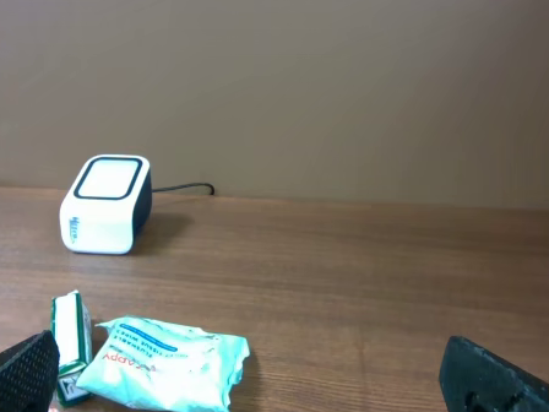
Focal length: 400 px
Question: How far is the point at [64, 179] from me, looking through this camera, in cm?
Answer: The point at [64, 179] sits about 64.2 centimeters away.

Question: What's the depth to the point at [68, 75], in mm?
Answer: 566 millimeters or so.

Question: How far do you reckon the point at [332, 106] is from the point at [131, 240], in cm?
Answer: My estimate is 33.0 centimeters.

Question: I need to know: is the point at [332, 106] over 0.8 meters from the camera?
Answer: no

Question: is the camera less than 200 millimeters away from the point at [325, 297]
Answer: no

